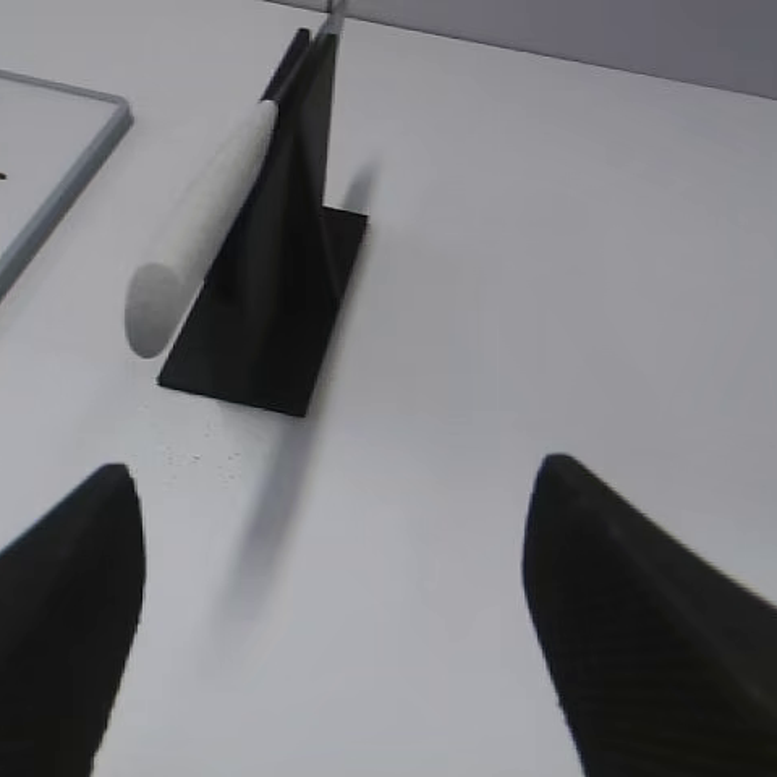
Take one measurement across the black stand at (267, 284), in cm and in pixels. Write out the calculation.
Actual size ≈ 17.6 cm
Edge pixels: (231, 400), (333, 82)
Size in the image = √((333 - 231)² + (400 - 82)²) = 334 px
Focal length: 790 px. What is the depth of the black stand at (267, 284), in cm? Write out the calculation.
Depth = focal length · actual size / size in the image = 790 · 17.6 / 334 = 41.6 cm
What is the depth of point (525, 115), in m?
0.596
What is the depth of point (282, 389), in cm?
41.1
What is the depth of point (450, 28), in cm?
66.5
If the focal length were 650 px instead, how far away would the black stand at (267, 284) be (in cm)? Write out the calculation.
Depth = focal length · actual size / size in the image = 650 · 17.6 / 334 = 34.3 cm
